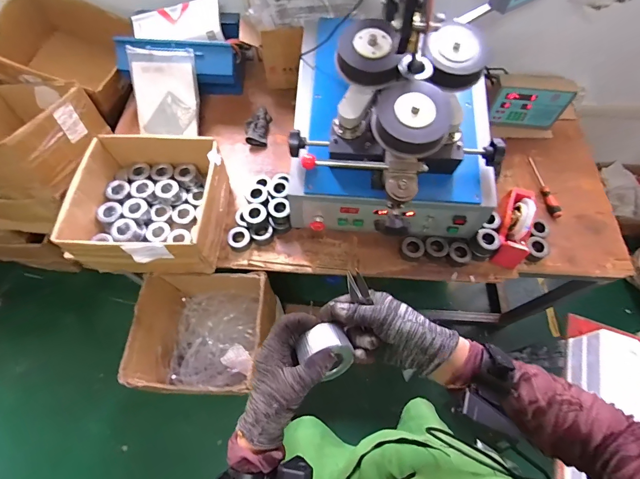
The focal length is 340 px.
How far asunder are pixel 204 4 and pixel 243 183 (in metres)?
0.55

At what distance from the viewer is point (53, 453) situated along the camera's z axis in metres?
1.38

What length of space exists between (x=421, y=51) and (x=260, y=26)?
632 millimetres

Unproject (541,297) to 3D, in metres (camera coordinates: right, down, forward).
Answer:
(0.995, 0.260, 1.528)

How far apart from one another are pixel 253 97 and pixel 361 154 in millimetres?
635

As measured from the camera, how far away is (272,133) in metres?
1.09

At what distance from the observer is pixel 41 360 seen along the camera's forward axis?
4.927 feet

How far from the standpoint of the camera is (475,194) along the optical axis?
31.15 inches

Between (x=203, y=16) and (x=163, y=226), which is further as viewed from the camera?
(x=203, y=16)

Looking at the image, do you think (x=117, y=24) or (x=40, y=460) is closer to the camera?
(x=117, y=24)

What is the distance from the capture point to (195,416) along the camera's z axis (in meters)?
1.43

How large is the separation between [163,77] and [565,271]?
1270mm

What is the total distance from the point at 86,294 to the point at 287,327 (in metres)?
1.56

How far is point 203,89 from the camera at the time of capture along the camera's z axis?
109.6 cm

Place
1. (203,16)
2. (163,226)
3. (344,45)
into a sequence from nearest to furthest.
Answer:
(344,45) → (163,226) → (203,16)

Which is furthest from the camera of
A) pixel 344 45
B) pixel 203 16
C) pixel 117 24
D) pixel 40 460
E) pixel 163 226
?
pixel 40 460

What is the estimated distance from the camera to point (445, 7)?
1011 mm

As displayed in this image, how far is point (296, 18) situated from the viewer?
103.0cm

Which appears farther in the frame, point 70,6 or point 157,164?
point 70,6

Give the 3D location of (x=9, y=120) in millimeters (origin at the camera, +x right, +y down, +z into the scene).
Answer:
(-973, -372, 1063)

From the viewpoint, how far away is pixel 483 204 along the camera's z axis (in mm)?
796

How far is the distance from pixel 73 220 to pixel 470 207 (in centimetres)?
93.2

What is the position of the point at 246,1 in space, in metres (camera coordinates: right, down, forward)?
(-0.229, -0.742, 1.056)
